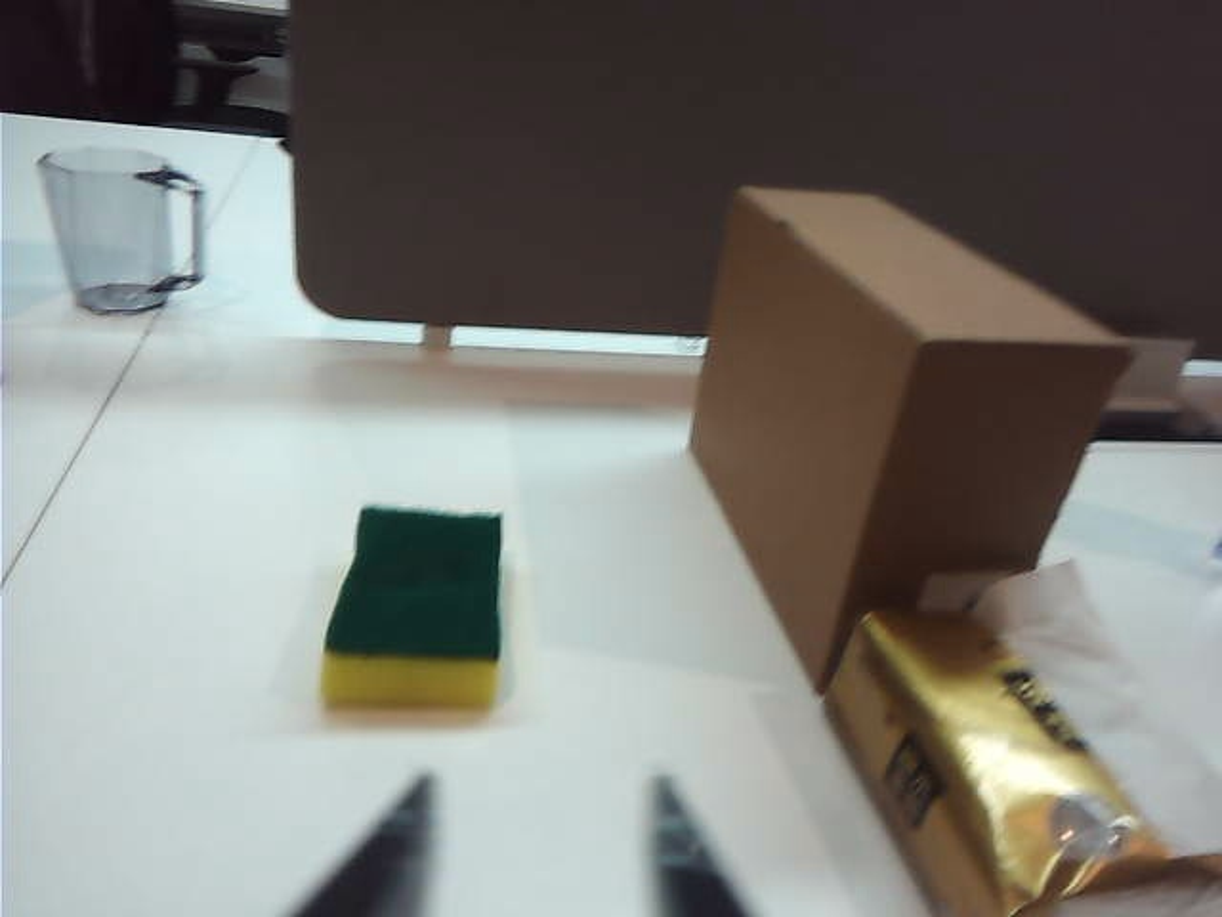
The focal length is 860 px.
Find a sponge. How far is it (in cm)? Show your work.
Pixel: (417, 604)
Edges: (335, 606), (499, 612)
Apparent span = sqrt((499 - 335)^2 + (612 - 606)^2) = 164 px
Actual span: about 6.8 cm
Depth = focal length * actual span / apparent span = 860 * 6.8 / 164 = 35.7 cm
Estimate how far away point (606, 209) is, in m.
0.646
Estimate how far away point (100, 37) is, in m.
2.436
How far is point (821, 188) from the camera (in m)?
0.672
